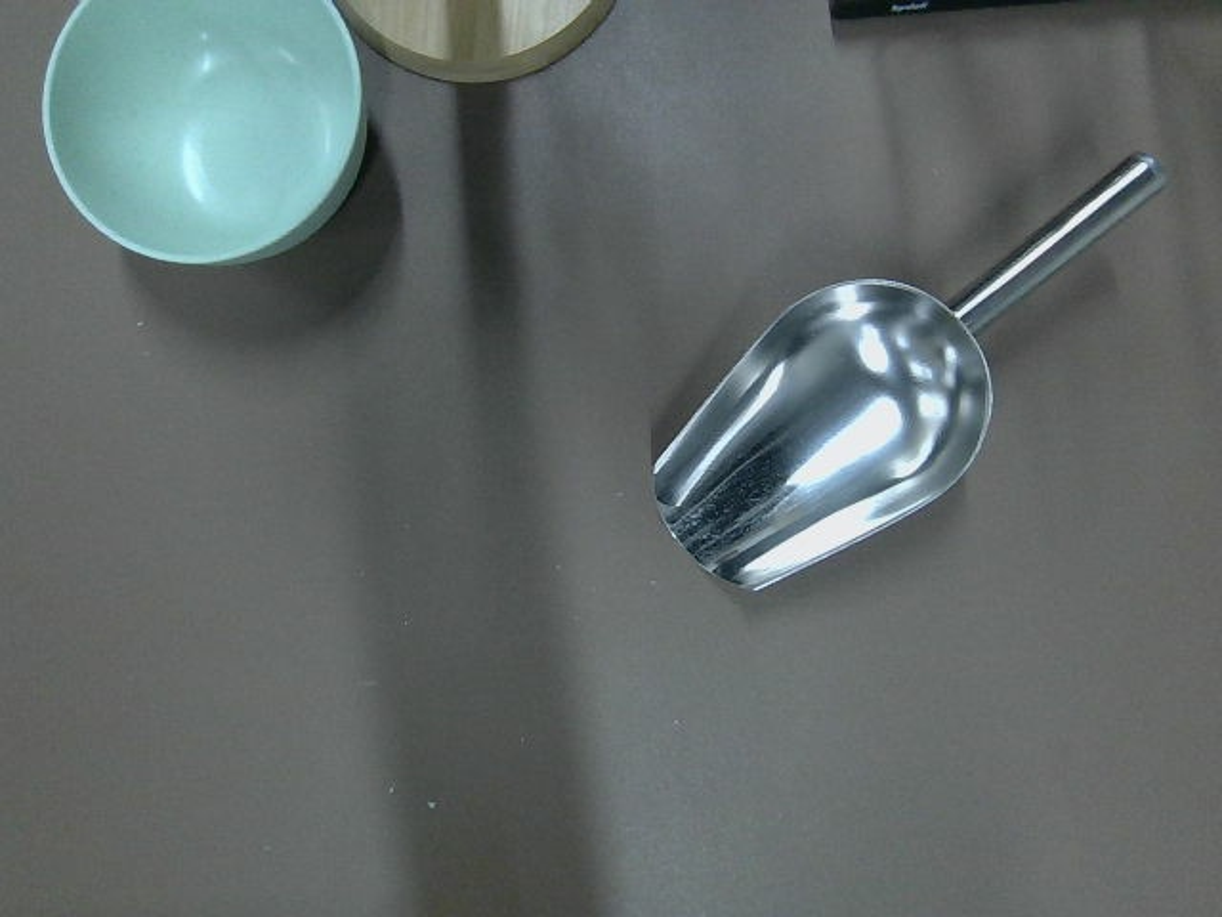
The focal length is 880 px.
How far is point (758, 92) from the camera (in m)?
0.401
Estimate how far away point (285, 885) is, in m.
0.404
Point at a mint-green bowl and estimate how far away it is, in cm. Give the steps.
Pixel: (205, 119)
Endpoints: (44, 131), (363, 131)
Size in pixels = 363 - 44 = 319 px
Actual size ≈ 13.3 cm
Distance = focal length × actual size / size in pixels = 880 × 13.3 / 319 = 36.7 cm
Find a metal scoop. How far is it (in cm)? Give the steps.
Pixel: (850, 415)
Endpoints: (879, 280), (971, 459)
Size in pixels = √((971 - 879)² + (459 - 280)²) = 201 px
Actual size ≈ 8.1 cm
Distance = focal length × actual size / size in pixels = 880 × 8.1 / 201 = 35.5 cm
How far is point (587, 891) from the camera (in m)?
0.396
